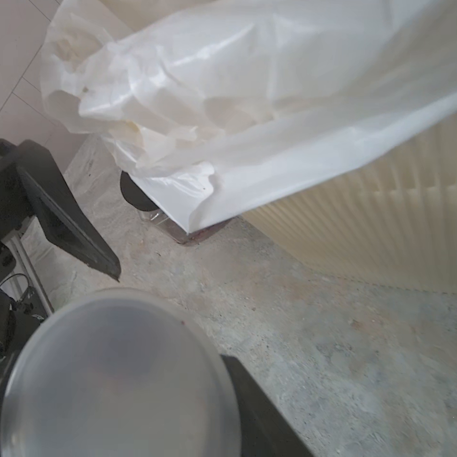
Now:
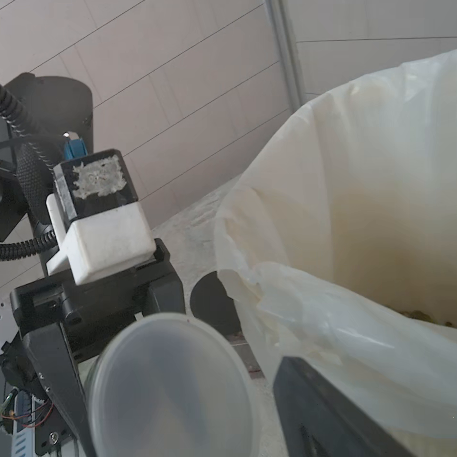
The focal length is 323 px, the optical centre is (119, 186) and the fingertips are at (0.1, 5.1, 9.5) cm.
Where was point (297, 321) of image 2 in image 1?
[127, 96]
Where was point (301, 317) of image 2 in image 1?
[129, 86]
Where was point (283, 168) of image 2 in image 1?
out of view
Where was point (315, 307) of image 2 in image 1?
[144, 58]
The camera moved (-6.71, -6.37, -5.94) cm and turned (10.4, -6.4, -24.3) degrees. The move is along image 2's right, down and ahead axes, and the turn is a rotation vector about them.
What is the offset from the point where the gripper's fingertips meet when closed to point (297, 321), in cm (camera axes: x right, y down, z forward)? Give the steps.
In image 1: (127, 96)
Lens distortion: small, but non-square pixels can throw off triangulation
Estimated depth ≈ 15.8 cm
Right of the camera ≈ 8.7 cm
Down from the camera ≈ 6.2 cm
Offset = (right, down, depth) - fingertips = (8.7, 6.2, 15.8) - (0.1, 5.1, 9.5) = (8.6, 1.1, 6.3) cm
If I closed now, would that point be between the fingertips? no
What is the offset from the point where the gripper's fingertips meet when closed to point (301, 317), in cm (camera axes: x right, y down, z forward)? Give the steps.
In image 1: (129, 86)
Lens distortion: small, but non-square pixels can throw off triangulation
Estimated depth ≈ 15.7 cm
Right of the camera ≈ 8.9 cm
Down from the camera ≈ 5.9 cm
Offset = (right, down, depth) - fingertips = (8.9, 5.9, 15.7) - (0.1, 5.1, 9.5) = (8.8, 0.8, 6.2) cm
If I closed now, would that point be between the fingertips? no
